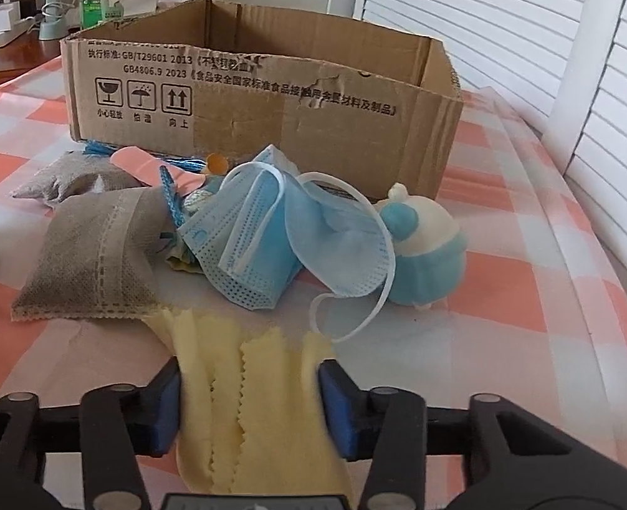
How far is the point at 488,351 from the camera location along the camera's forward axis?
198mm

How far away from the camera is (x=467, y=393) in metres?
0.178

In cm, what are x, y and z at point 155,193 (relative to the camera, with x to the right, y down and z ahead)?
(-7.7, -3.0, 21.8)

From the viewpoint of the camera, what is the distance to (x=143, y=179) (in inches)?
9.40

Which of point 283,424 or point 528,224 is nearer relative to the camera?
point 283,424

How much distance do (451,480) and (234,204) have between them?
14.9cm

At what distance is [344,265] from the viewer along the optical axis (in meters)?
0.184

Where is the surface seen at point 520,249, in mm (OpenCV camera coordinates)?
(128, -4, 267)

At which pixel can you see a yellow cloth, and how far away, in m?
[252, 395], 0.129 m

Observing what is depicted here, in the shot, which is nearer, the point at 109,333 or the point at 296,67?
the point at 109,333

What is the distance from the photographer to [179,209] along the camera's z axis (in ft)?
0.700

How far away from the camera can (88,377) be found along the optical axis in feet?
0.508

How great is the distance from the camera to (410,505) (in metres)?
0.058

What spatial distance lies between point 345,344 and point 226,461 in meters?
0.087

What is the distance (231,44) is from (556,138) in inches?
14.27

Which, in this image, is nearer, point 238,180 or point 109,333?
point 109,333

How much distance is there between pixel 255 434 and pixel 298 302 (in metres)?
0.093

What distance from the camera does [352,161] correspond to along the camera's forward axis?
0.267 meters
